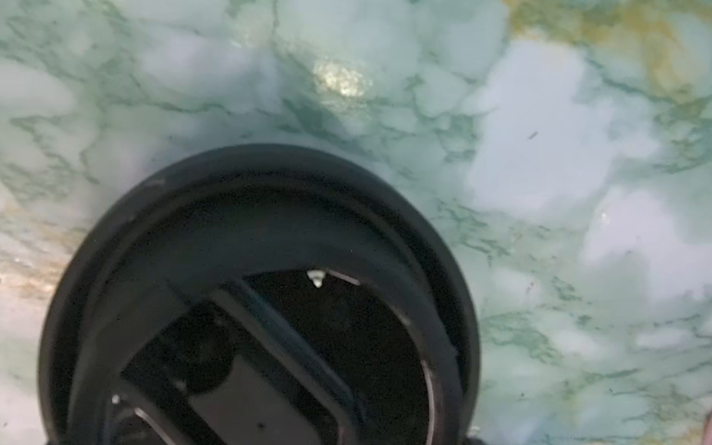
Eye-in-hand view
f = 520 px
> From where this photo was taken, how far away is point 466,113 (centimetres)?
Close to 12.9 centimetres.
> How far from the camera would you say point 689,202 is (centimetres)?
Approximately 16.3 centimetres.
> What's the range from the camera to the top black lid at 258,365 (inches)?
Estimated at 3.4 inches.
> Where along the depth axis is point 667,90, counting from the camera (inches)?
It's roughly 5.6 inches from the lens.
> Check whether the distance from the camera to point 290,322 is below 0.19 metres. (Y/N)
Y
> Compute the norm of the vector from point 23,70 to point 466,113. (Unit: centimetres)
Just about 10.0 centimetres.
